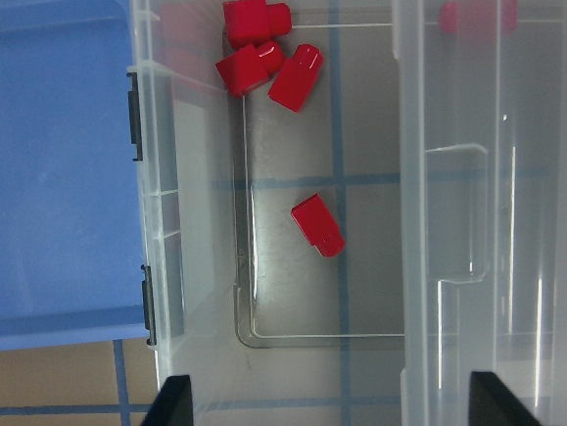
### Guess how far the point at <66, 378> is from the lens.
1. 19.3 inches
2. 8.8 inches
1. 19.3 inches

### camera to the point at <313, 121> distance pls
1. 48.8 inches
2. 17.3 inches
3. 82.0 inches
4. 29.0 inches
2. 17.3 inches

### Please report the distance between the lens and the point at <191, 188>.
1. 6.0 inches
2. 2.7 inches
3. 13.2 inches
3. 13.2 inches

### What is the depth value of the point at <300, 120>?
1. 17.3 inches
2. 11.7 inches
1. 17.3 inches

### How far away does the point at <177, 193> sit from the point where this was shot?
1. 5.6 inches
2. 12.2 inches
2. 12.2 inches

### How far is the point at <202, 218> from where the picture was taken?
1. 6.9 inches
2. 14.2 inches
2. 14.2 inches

### Please compute the straight-line distance between the point at <177, 193> and the point at <202, 101>.
1. 3.6 inches
2. 2.1 inches
1. 3.6 inches

